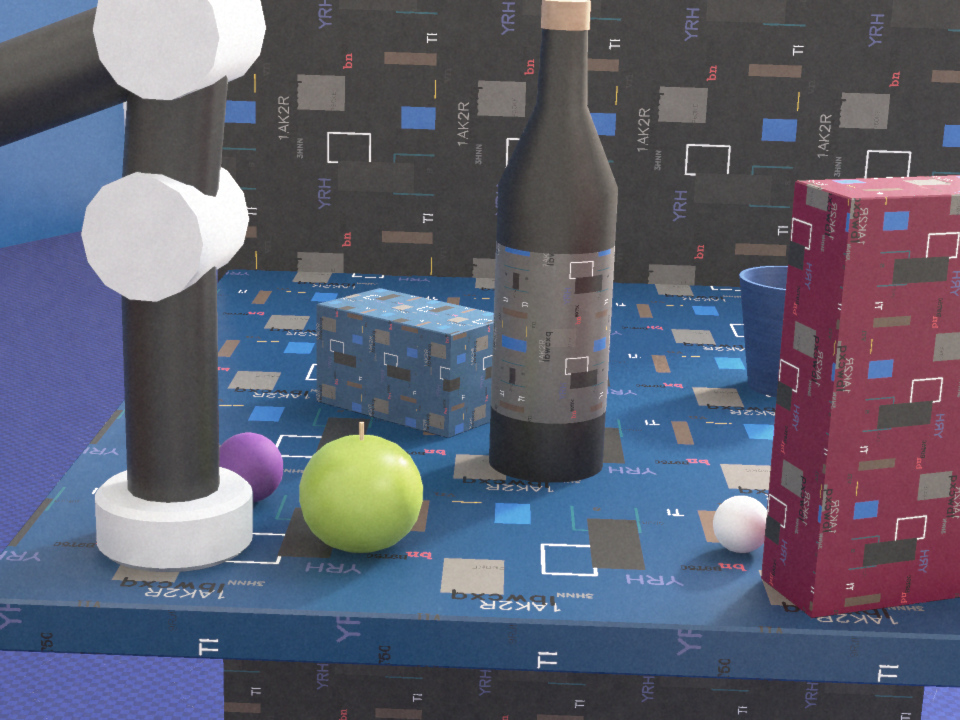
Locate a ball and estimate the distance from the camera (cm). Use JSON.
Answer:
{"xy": [253, 462], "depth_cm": 94.8}

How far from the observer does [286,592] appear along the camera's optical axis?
84.6 cm

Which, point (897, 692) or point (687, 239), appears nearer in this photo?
point (687, 239)

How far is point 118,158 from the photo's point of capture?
17.367 ft

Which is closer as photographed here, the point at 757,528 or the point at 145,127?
the point at 145,127

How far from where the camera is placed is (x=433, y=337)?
1.09 metres

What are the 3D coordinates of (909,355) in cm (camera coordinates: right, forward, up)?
(21.9, 81.0, 0.2)

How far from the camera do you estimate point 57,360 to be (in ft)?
12.31

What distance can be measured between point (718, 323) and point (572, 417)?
17.85 inches

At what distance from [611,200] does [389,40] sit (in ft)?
1.94

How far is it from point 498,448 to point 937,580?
30.0 cm

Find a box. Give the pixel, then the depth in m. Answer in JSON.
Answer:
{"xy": [406, 360], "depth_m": 1.108}

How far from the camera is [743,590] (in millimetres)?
867

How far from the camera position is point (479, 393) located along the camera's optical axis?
1118mm

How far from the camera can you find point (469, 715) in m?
1.71

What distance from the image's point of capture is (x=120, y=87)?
818 millimetres

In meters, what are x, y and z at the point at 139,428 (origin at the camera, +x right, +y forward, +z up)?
(-0.185, 0.864, -0.037)

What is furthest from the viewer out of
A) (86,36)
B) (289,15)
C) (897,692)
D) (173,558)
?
(897,692)

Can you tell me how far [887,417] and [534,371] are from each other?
256 millimetres
